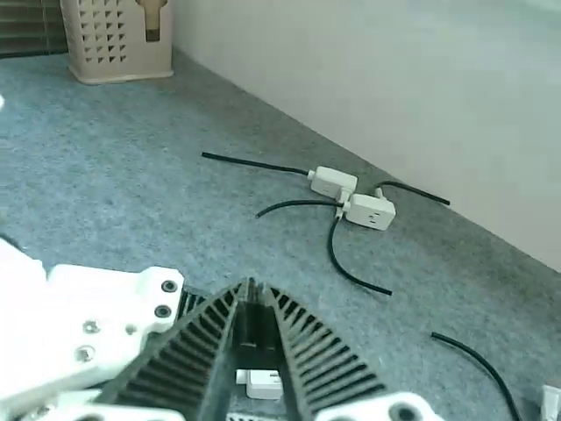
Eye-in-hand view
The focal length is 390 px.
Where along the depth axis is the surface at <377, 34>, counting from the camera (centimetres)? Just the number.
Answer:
52
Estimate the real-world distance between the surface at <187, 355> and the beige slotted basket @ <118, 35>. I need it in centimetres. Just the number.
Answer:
64
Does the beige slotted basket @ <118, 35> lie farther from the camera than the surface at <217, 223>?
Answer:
yes
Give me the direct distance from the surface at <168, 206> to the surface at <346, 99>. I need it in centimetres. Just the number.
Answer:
31
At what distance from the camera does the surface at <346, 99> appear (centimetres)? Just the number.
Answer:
59
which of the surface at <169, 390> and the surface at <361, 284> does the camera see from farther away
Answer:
surface at <361, 284>
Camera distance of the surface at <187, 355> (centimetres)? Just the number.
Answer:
9
